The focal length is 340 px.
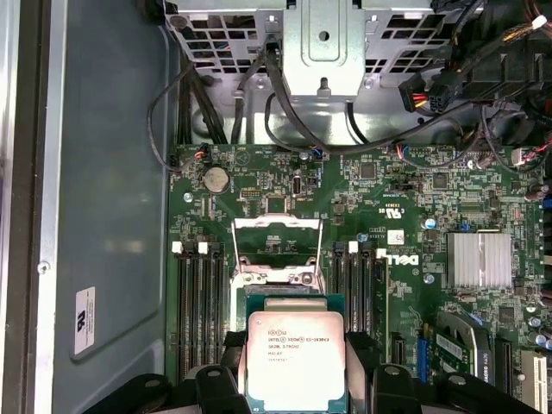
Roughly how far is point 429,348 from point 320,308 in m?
0.151

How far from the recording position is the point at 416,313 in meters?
0.270

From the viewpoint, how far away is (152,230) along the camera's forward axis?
25.4 cm

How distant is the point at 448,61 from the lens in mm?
200

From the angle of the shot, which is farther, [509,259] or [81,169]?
[509,259]

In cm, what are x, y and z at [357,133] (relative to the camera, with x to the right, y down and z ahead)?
(6.7, -6.4, 28.1)

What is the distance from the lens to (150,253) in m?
0.251

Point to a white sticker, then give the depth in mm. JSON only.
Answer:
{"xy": [84, 319], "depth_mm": 169}

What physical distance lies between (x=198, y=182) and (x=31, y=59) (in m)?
0.155

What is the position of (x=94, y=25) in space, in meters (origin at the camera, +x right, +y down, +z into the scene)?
(-0.091, -0.093, 0.169)

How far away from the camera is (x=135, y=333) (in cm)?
22.7

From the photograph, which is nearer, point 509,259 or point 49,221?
point 49,221

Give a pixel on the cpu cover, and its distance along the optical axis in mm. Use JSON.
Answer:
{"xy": [297, 222], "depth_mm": 274}

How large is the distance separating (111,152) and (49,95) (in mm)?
61

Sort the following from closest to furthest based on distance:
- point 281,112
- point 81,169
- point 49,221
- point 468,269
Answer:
point 49,221 < point 81,169 < point 468,269 < point 281,112

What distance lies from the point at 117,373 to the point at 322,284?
15.4 centimetres

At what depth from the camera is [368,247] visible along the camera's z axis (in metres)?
0.257

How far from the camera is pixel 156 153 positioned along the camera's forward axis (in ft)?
0.813

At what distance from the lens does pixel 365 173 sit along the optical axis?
277 millimetres
